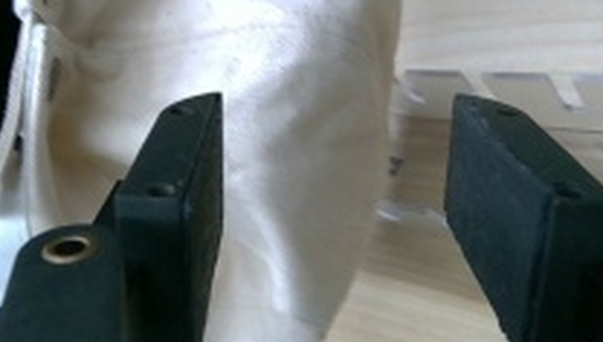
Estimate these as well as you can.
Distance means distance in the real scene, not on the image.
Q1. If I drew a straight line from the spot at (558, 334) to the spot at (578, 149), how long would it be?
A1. Approx. 24.9cm

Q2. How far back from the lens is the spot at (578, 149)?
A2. Approx. 30.7cm

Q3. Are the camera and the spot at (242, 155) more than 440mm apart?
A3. No

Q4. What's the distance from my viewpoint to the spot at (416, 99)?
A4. Approx. 33.7cm

